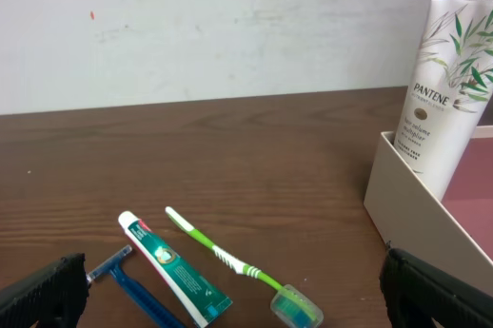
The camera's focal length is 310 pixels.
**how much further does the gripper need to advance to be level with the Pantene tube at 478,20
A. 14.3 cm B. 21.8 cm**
A

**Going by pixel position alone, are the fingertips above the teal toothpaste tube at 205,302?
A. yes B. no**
A

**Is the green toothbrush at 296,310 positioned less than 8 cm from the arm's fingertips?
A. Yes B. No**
B

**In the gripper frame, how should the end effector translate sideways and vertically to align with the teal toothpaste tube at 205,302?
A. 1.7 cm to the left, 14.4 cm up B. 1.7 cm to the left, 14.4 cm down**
B

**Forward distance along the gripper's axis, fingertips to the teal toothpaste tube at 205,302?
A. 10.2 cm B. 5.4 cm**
A

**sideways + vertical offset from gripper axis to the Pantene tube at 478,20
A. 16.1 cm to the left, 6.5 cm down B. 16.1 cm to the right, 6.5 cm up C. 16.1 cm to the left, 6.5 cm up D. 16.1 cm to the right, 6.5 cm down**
B

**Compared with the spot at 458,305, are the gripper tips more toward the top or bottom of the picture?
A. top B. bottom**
A

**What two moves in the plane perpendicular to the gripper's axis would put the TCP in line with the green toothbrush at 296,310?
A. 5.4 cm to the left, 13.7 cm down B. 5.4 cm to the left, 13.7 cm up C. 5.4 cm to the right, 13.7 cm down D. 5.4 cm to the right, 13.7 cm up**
C

